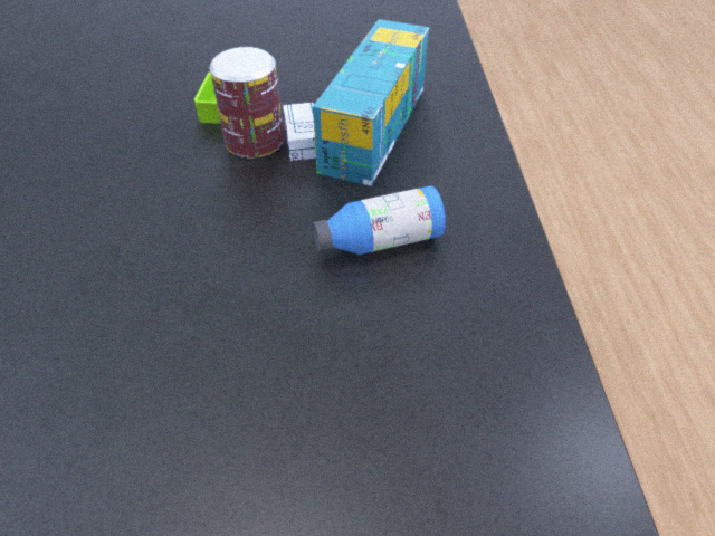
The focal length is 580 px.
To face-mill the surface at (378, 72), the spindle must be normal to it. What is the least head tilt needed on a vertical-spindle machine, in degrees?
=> 0 degrees
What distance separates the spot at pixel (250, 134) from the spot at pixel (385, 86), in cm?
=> 16.7 cm
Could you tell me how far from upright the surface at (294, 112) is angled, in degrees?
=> 90 degrees
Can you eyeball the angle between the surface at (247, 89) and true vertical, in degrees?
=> 0 degrees
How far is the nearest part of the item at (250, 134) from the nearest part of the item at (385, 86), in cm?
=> 6.1 cm
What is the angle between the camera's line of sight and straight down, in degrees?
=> 42 degrees
